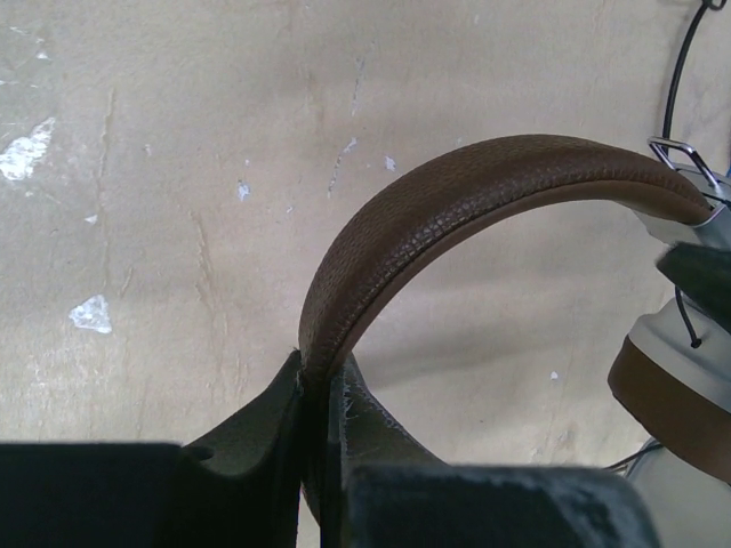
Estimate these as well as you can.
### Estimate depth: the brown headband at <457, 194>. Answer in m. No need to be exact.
0.11 m

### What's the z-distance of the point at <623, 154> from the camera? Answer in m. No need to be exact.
0.11 m

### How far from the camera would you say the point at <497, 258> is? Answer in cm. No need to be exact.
27 cm

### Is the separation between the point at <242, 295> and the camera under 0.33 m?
Yes

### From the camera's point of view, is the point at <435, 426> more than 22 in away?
No

